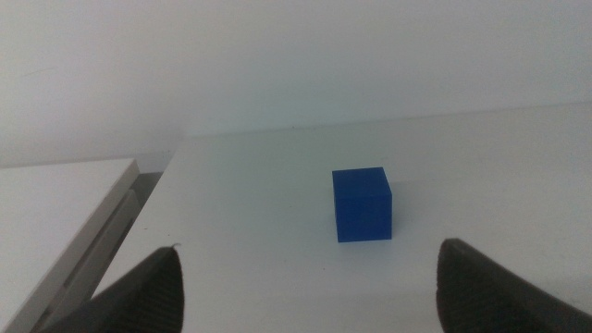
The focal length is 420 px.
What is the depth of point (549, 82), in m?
0.59
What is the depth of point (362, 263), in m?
0.38
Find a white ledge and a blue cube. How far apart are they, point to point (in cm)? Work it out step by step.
White ledge: pixel (65, 203), depth: about 52.1 cm
Blue cube: pixel (362, 203), depth: about 37.3 cm
Offset in the image plane: about 34.7 cm
Depth offset = 52.1 - 37.3 = 14.8 cm
Total distance = sqrt(offset in the image plane^2 + depth offset^2) = sqrt(34.7^2 + 14.8^2) = 37.7 cm
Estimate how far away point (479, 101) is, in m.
0.61
